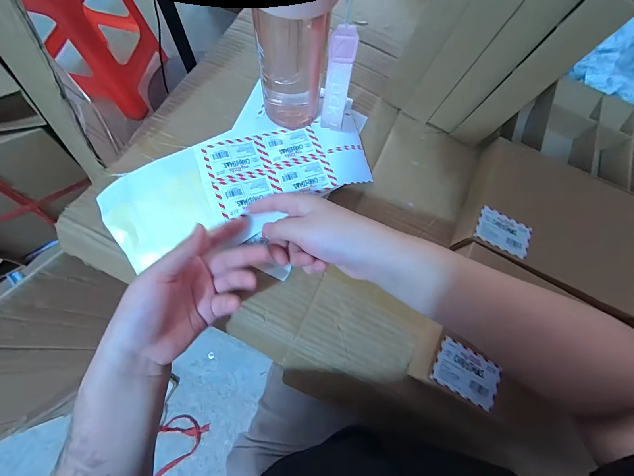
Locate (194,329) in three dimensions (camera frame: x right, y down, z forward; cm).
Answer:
(-11.6, 8.7, 27.0)

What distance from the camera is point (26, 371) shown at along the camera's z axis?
446 millimetres

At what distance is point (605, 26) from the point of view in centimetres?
24.6

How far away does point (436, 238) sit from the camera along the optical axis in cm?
36.6

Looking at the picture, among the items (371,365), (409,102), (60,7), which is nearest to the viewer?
(371,365)

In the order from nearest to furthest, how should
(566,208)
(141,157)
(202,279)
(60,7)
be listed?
(202,279) < (141,157) < (566,208) < (60,7)

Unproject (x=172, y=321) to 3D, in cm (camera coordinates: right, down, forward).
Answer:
(-12.8, 7.4, 25.2)

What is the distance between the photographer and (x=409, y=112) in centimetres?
41.5

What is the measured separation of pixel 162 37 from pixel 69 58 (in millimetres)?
380

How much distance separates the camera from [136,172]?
0.330m

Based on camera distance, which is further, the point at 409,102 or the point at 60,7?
the point at 60,7

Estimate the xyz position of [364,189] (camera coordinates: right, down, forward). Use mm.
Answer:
(64, -65, 381)

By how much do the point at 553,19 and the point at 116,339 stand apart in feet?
1.559

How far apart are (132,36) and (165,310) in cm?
168.0

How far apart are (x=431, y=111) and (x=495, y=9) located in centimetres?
13.1

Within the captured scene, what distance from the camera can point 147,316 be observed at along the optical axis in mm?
231

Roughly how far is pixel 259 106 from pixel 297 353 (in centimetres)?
31.4

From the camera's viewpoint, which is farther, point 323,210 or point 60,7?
point 60,7

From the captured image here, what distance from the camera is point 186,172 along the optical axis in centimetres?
33.9

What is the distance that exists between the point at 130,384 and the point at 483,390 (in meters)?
0.316

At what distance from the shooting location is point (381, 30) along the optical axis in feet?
1.517

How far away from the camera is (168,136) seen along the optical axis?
0.370 m

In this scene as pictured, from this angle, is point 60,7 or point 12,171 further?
point 60,7
